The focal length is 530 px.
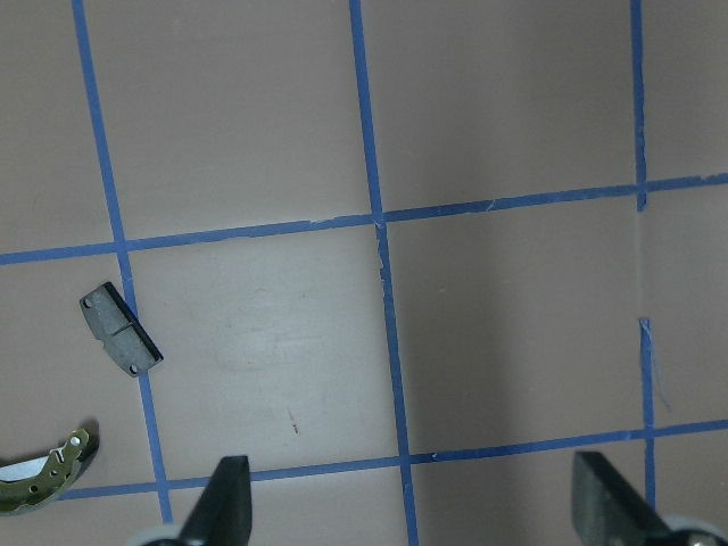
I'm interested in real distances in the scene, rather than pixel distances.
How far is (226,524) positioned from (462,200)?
40.2 centimetres

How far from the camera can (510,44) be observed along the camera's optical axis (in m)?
0.464

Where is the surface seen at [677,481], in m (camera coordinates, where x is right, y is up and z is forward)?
(0.310, -0.207, 0.525)

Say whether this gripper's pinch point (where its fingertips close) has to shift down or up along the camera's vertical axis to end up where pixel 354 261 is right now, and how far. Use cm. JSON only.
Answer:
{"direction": "up", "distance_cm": 7.1}

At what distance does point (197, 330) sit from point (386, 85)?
0.285 m

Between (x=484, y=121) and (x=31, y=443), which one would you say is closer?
(x=484, y=121)

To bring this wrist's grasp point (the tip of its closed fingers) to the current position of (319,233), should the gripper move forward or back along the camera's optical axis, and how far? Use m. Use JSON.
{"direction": "forward", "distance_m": 0.327}

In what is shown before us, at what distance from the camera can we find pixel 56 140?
0.473 metres

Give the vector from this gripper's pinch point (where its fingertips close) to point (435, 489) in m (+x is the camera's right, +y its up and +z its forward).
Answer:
(0.055, -0.156, 0.364)

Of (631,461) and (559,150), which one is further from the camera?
(631,461)

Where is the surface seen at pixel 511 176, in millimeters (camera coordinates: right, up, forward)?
(131, 90, 481)

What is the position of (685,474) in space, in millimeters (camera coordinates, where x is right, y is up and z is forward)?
(317, -199, 524)

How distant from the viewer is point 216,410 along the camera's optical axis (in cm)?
51.1

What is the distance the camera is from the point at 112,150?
47.5 cm

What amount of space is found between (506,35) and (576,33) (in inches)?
2.41

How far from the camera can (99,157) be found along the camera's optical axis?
1.561 ft

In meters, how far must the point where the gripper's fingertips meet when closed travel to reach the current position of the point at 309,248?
0.345

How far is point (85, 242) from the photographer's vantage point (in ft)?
1.596

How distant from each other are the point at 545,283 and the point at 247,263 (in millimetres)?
279

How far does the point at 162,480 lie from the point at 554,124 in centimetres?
50.4

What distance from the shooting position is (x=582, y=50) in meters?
0.465

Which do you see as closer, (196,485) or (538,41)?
(538,41)

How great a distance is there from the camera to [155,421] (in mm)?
512

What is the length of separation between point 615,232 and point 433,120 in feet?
0.651

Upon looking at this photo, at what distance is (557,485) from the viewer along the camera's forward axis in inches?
20.61
